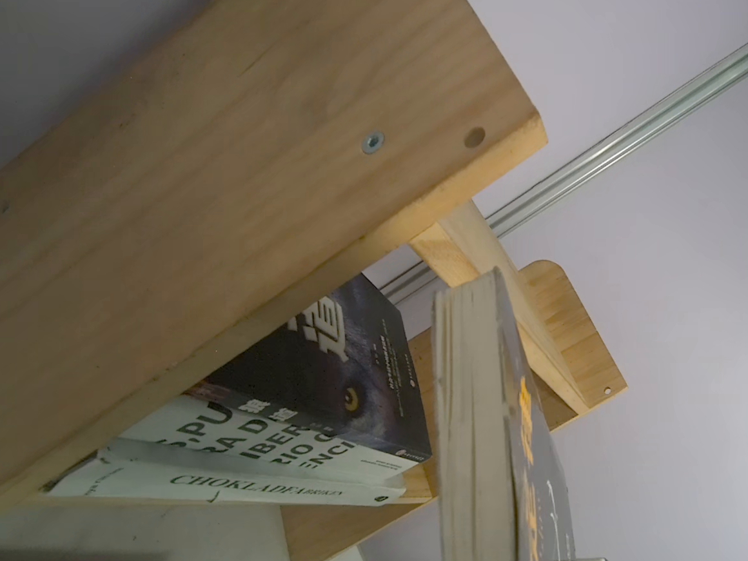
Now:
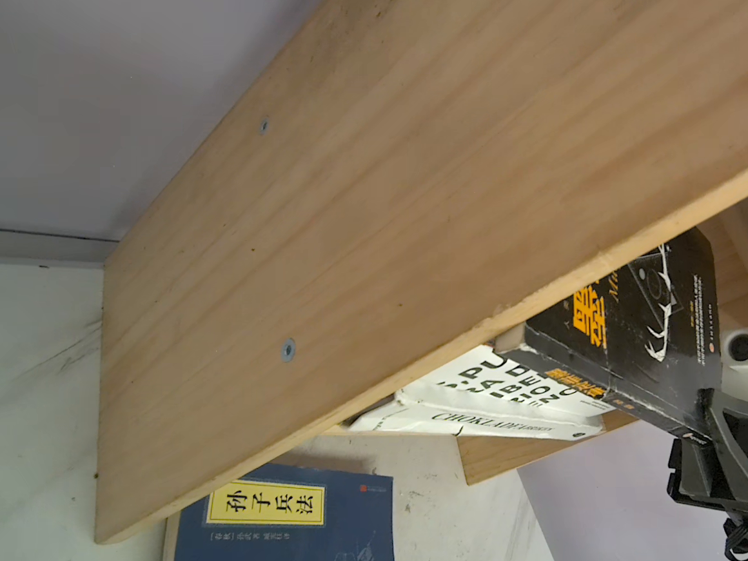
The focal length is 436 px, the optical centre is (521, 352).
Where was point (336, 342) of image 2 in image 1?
[35, 406]
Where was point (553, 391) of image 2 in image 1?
[319, 450]
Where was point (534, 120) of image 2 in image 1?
[218, 216]
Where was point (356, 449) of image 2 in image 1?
[142, 547]
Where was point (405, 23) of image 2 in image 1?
[137, 135]
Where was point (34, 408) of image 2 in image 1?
out of view
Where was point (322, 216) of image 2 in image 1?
[44, 292]
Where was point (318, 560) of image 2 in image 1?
out of view
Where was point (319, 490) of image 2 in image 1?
out of view
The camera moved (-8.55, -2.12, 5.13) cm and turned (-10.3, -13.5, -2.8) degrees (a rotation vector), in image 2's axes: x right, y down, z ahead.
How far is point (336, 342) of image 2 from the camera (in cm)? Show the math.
Same point in image 1: (35, 406)
Lens distortion: small
Corrected for the turn = (35, 406) rotated by (10.3, 13.5, 2.8) degrees = (221, 307)
Disparity in x = 221 - 336 = -115 px
Pixels from centre = 221 - 521 = -300 px
Depth = (focal length * move right - pixels from centre * move ahead) / disparity = (436 * (-8.55) - (-300) * 5.13) / (-115) = (-3727.8 - (-1539)) / (-115) = -2188.8 / (-115) = 19.0 cm
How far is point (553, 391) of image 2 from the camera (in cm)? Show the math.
Same point in image 1: (319, 450)
Lens distortion: small
Corrected for the turn = (319, 450) rotated by (10.3, 13.5, 2.8) degrees = (434, 359)
Disparity in x = 434 - 553 = -119 px
Pixels from centre = 434 - 521 = -87 px
Depth = (focal length * move right - pixels from centre * move ahead) / disparity = (436 * (-8.55) - (-87) * 5.13) / (-119) = (-3727.8 - (-446.31)) / (-119) = -3281.49 / (-119) = 27.6 cm
